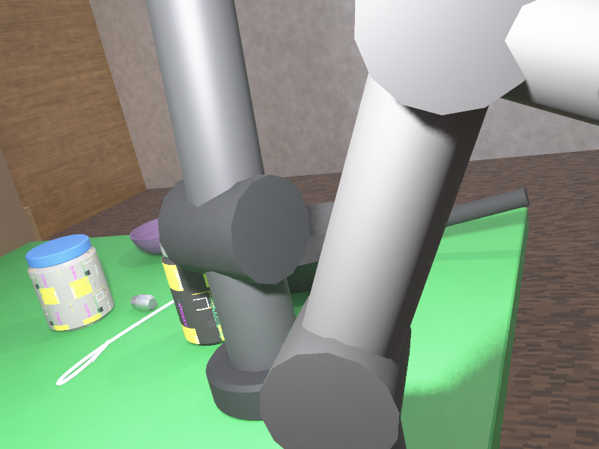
Q: Let me know the depth of the plug at pixel [144, 302].
(1) 235.8 cm (2) 75.4 cm (3) 133.3 cm
A: 2
Q: What's the camera's distance to the point at [310, 388]?
(1) 16.8 cm (2) 42.3 cm (3) 26.7 cm
A: 3
Q: Where along the depth axis is the point at [379, 125], counting from the camera?
(1) 10.6 cm (2) 23.2 cm
A: 2
Q: Tell me the distance from the viewpoint to the point at [377, 435].
(1) 13.8 cm (2) 26.7 cm
A: 2
Q: Determine the distance from the plug at pixel [144, 302] to the point at [379, 125].
(1) 149.7 cm (2) 93.8 cm (3) 58.7 cm (4) 36.8 cm
A: 3
Q: If I'm looking through this camera, how far away is the jar at pixel [70, 283]?
(1) 40.3 cm (2) 73.4 cm
A: 2
